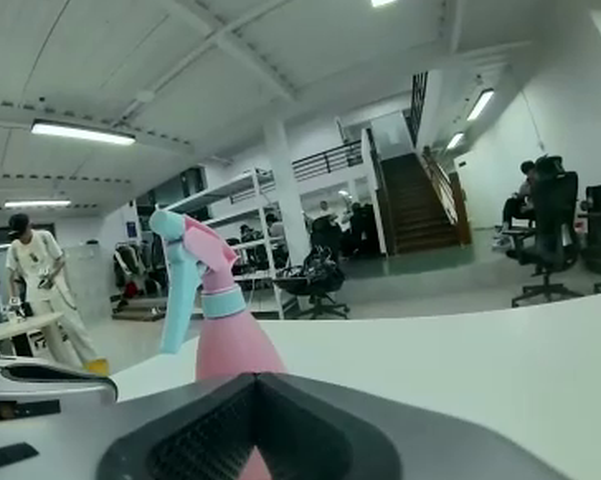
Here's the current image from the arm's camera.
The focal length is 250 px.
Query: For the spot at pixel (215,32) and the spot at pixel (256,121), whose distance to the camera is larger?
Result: spot at pixel (256,121)
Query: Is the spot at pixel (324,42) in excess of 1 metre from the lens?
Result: Yep
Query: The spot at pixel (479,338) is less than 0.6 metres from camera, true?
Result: Yep
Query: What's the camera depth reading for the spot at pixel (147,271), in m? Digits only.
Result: 4.69
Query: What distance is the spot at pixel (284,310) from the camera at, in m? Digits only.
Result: 2.97
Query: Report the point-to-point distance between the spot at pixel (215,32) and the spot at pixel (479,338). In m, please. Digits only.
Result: 2.56
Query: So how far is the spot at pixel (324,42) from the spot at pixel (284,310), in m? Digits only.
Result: 3.07
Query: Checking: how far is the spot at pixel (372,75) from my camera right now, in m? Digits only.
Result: 2.83
